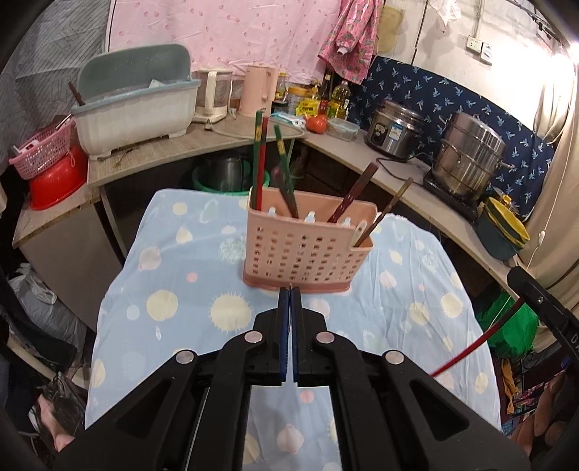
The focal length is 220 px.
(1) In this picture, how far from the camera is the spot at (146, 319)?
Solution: 26.0 cm or so.
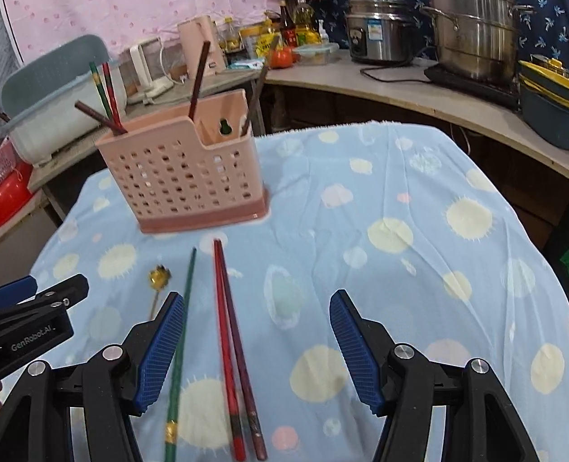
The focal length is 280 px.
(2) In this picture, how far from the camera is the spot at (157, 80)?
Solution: 80.3 cm or so.
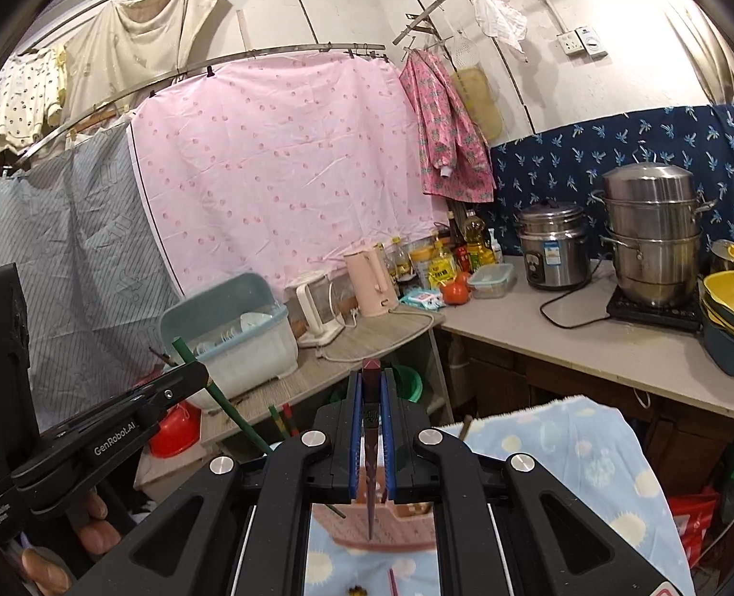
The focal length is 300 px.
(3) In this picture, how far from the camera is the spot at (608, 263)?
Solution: 85.9 cm or so.
